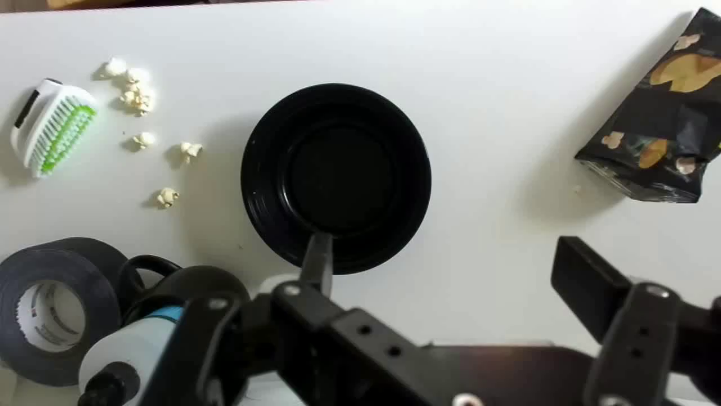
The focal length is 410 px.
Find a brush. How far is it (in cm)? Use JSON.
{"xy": [57, 129], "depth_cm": 42.5}
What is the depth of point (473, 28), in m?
0.415
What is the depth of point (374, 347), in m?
0.085
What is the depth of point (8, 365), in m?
0.443
